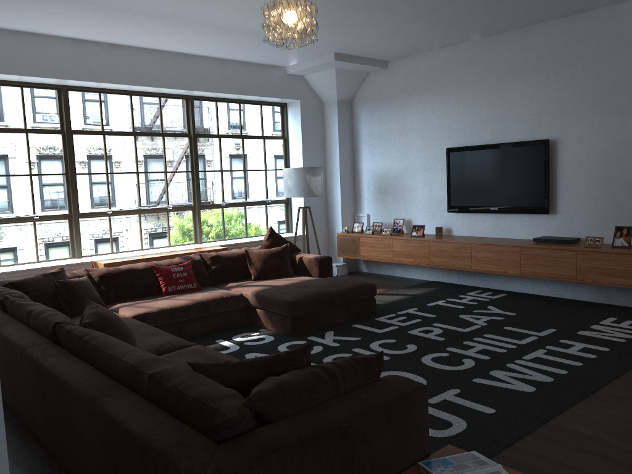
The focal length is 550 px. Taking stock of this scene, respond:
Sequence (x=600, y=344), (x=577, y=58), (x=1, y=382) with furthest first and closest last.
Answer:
1. (x=577, y=58)
2. (x=600, y=344)
3. (x=1, y=382)

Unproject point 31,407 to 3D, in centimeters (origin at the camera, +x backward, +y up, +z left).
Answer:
(-296, -92, 154)

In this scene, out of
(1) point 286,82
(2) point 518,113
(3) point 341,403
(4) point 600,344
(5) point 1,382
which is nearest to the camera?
(3) point 341,403

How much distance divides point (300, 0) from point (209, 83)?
3.02 metres

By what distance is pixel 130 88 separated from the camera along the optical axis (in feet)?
21.0

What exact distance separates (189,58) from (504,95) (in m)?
3.77

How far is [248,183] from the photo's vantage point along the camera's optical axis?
305 inches

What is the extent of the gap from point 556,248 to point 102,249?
16.6ft

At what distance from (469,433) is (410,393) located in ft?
3.29

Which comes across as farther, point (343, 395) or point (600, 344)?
point (600, 344)

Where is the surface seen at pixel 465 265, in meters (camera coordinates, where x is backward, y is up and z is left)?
(-6.40, -0.33, -1.74)

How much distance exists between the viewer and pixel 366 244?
24.8 ft

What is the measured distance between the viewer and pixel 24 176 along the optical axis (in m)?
5.84

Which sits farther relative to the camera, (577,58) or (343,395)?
(577,58)

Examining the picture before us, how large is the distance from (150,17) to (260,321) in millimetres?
3058

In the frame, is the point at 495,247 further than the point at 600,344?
Yes

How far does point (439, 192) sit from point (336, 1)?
3.03m

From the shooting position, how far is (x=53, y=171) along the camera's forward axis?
19.8ft

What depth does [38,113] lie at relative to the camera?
5.94 meters

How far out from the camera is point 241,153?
7651mm

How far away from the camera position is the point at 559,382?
3593mm

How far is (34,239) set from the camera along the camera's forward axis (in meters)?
5.97

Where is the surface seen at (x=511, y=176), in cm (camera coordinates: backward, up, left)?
(-627, 69, -224)
